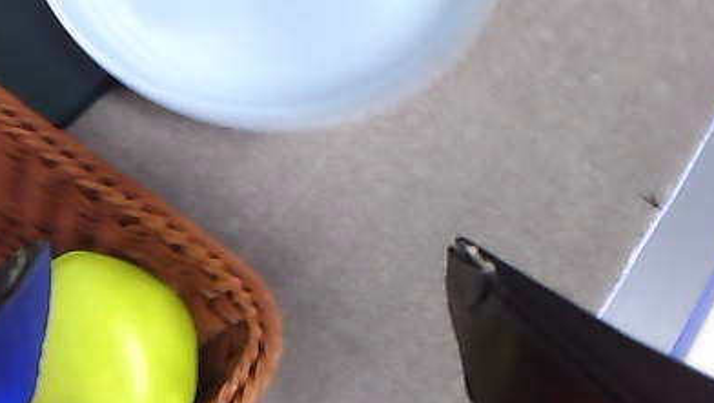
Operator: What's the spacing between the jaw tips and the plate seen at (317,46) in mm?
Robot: Distance is 305 mm.
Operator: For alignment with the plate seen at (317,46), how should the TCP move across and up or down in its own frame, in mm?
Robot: Move the gripper 34 mm right and 52 mm down.
